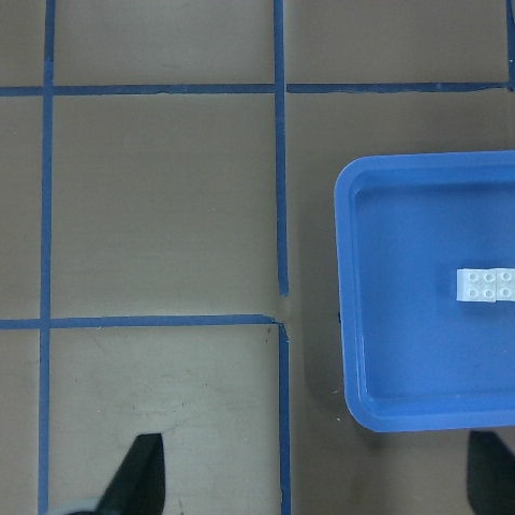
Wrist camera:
Query: How far does the tray at column 435, row 362 sit from the gripper fingertips?
Result: 37.6 centimetres
